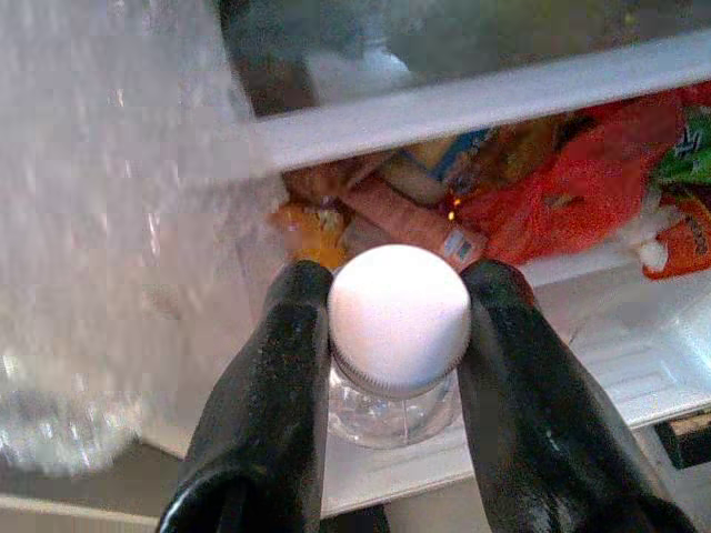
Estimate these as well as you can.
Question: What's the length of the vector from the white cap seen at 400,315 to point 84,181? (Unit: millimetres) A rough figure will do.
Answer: 98

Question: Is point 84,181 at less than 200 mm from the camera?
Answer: Yes.

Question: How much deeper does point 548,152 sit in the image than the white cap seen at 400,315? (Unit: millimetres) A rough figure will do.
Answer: 301

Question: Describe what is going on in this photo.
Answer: Two black gripper fingers are holding a clear container by its round white lid. Behind it is an open white drawer or shelf space filled with assorted packages and a red plastic bag. A blurry, shiny, translucent material covers much of the left side.

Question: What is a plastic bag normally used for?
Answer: It is used for carrying or storing things.

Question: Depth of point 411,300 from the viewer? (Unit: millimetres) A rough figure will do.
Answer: 89

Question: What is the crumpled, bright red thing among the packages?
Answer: It looks like a red plastic bag.

